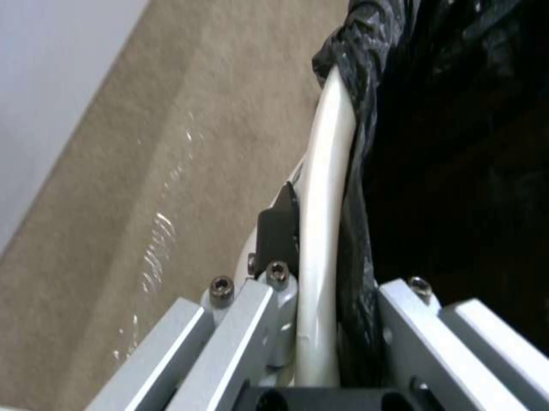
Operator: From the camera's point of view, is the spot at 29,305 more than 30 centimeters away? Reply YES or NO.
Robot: YES
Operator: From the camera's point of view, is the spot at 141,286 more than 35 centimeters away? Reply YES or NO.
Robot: YES
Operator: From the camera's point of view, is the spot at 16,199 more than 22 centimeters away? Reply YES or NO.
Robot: YES
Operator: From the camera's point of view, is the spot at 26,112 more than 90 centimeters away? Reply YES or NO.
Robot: NO
